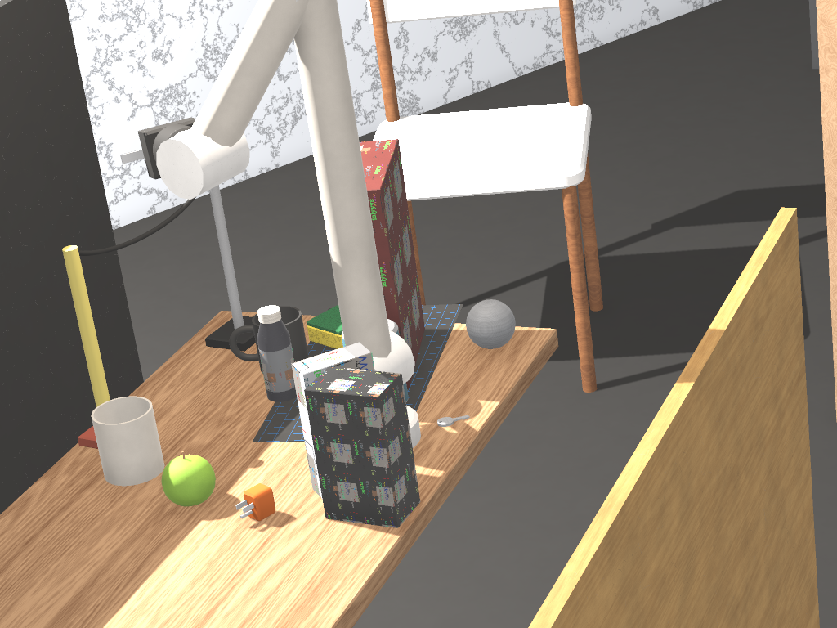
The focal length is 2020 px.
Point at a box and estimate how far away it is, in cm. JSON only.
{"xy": [363, 446], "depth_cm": 232.7}
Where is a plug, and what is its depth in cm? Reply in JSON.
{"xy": [257, 502], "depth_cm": 240.1}
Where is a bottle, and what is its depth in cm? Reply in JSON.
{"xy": [275, 355], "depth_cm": 267.4}
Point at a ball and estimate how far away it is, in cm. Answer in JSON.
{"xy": [490, 324], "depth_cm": 272.8}
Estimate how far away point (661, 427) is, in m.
2.107
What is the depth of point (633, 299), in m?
4.331
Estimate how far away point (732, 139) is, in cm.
514.5
